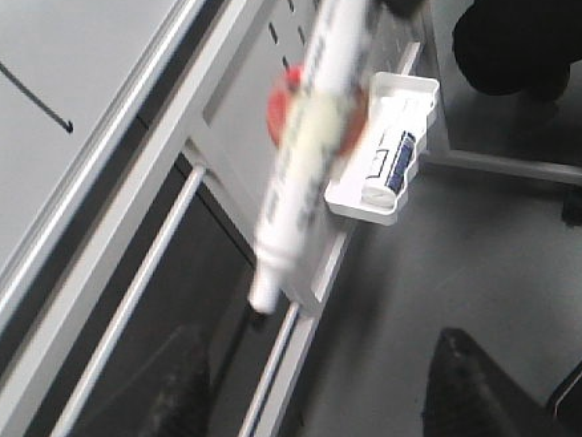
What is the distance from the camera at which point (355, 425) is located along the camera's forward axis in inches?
43.53

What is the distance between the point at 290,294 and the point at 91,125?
1.219 feet

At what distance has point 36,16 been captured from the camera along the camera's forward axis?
0.34 metres

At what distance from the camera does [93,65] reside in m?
0.38

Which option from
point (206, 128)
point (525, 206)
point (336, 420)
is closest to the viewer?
point (206, 128)

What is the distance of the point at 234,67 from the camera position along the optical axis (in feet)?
1.69

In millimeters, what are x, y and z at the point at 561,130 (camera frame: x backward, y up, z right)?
(-1264, 172, 531)

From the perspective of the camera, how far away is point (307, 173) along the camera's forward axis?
6.68 inches

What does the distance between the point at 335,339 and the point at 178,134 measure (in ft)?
2.61

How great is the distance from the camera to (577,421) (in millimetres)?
930

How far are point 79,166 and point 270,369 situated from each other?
0.39 metres

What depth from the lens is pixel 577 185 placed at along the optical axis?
3.686 ft

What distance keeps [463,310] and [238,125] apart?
0.74 meters

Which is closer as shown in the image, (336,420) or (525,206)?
(336,420)

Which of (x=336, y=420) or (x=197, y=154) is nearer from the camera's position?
(x=197, y=154)

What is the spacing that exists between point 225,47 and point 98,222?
16.2cm

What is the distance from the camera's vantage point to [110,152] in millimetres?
397

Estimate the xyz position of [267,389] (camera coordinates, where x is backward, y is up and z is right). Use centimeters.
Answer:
(-72.3, -18.5, -2.5)

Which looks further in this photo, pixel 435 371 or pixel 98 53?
pixel 98 53

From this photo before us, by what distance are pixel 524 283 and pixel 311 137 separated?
1.07 metres

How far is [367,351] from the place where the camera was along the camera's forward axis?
1.16 metres

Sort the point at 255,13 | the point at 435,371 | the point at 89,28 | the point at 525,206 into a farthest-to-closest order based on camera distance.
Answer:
1. the point at 525,206
2. the point at 255,13
3. the point at 89,28
4. the point at 435,371

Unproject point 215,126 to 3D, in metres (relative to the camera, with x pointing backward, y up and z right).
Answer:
(-0.504, 0.071, -0.058)
